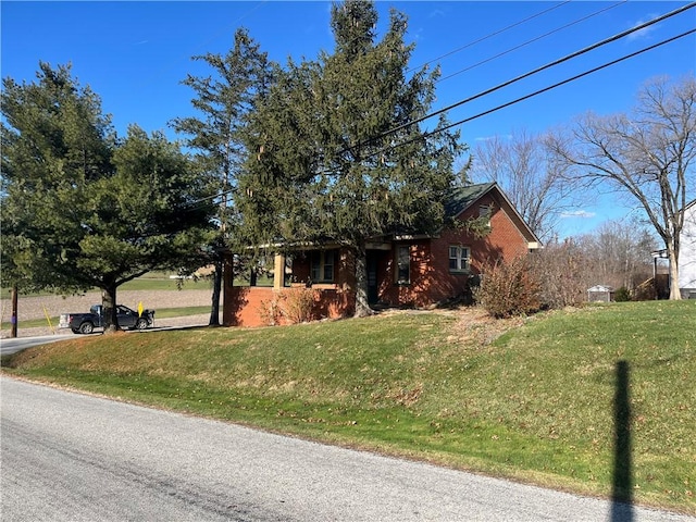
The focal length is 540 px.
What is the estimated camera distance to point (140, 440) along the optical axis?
7516 mm

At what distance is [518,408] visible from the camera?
8.40 meters

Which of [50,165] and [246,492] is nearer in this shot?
[246,492]

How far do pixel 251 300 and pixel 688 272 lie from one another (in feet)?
77.2

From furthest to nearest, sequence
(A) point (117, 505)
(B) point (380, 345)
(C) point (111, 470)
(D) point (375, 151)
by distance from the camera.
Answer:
(D) point (375, 151), (B) point (380, 345), (C) point (111, 470), (A) point (117, 505)

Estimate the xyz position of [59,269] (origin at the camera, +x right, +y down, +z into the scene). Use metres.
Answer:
(-10.94, 0.31, 20.39)

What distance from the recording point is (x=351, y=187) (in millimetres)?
16078

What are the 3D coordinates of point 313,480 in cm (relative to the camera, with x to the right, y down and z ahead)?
(-36, 231, 566)

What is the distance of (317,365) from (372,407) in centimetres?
292

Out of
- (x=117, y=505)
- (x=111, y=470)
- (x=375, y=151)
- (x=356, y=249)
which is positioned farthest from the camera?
(x=356, y=249)

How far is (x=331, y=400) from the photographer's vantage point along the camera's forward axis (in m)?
10.9

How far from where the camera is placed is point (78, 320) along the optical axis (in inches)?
1375

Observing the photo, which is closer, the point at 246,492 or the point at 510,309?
the point at 246,492

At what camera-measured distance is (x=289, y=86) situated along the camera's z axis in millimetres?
18062

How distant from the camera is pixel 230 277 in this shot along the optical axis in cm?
2741

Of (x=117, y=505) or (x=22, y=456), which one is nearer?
(x=117, y=505)

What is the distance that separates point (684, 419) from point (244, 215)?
14232 millimetres

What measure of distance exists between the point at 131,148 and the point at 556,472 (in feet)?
63.0

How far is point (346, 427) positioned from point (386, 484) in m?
3.20

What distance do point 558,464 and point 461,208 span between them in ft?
56.0

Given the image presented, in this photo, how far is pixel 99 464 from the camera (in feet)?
20.6

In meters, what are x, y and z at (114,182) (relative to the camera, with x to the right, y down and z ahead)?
(-8.76, -2.96, 20.20)

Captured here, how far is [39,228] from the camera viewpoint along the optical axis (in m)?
20.4
